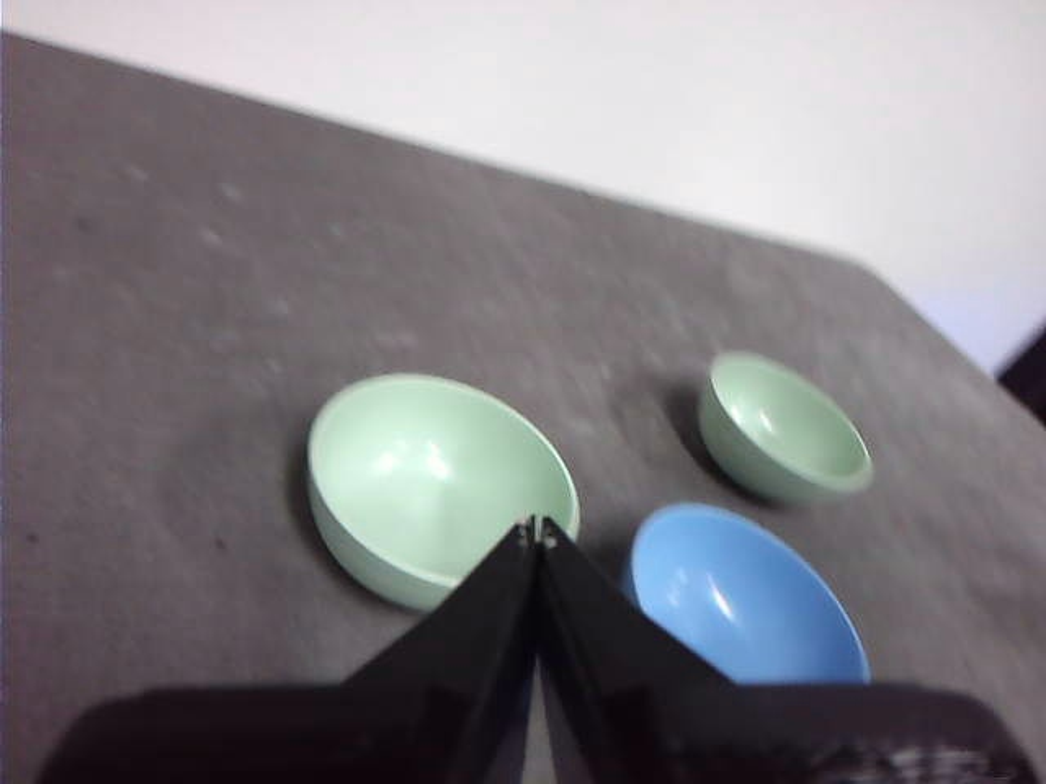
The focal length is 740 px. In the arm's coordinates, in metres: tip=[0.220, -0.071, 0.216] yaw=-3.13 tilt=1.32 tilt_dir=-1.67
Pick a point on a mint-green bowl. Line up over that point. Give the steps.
Mint-green bowl: pixel (442, 485)
Spot straight below the gripper: below the picture
Offset right in the picture ~ 0.027 m
Offset up in the picture ~ 0.226 m
Picture right, in the arm's axes = (cos(yaw), sin(yaw)) = (cos(-3.13), sin(-3.13)) = (-1.000, -0.012)
Picture up, in the arm's axes = (-sin(yaw), cos(yaw)) = (0.012, -1.000)
Move = offset right * picture right + offset up * picture up = 0.027 * (-1.000, -0.012) + 0.226 * (0.012, -1.000) = (-0.024, -0.226) m
Goal = tip + move = (0.220, -0.071) + (-0.024, -0.226) = (0.196, -0.297) m
Distance to move = sqrt((-0.024)**2 + (-0.226)**2) = 0.227 m
Lined up before the move (within 0.02 m)? 0.227 >= 0.02, so no
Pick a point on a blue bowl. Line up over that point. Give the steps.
Blue bowl: pixel (746, 595)
Spot straight below the gripper: below the picture
Offset right in the picture ~ 0.211 m
Offset up in the picture ~ 0.199 m
Picture right, in the arm's axes = (cos(yaw), sin(yaw)) = (cos(-3.13), sin(-3.13)) = (-1.000, -0.012)
Picture up, in the arm's axes = (-sin(yaw), cos(yaw)) = (0.012, -1.000)
Move = offset right * picture right + offset up * picture up = 0.211 * (-1.000, -0.012) + 0.199 * (0.012, -1.000) = (-0.209, -0.202) m
Goal = tip + move = (0.220, -0.071) + (-0.209, -0.202) = (0.011, -0.273) m
Distance to move = sqrt((-0.209)**2 + (-0.202)**2) = 0.291 m
Lined up before the move (within 0.02 m)? 0.291 >= 0.02, so no
